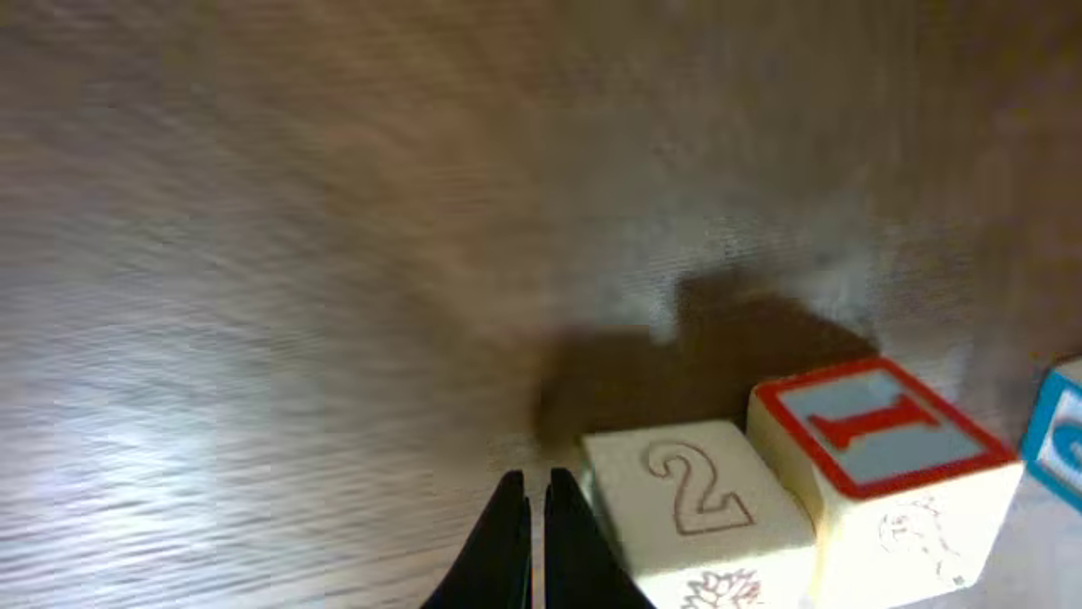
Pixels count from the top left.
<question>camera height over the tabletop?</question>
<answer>0.080 m.</answer>
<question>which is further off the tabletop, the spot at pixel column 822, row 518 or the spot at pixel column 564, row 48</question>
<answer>The spot at pixel column 822, row 518.</answer>
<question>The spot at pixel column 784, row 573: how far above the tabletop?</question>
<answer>0.035 m.</answer>
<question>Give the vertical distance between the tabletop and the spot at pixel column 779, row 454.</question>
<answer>0.018 m.</answer>
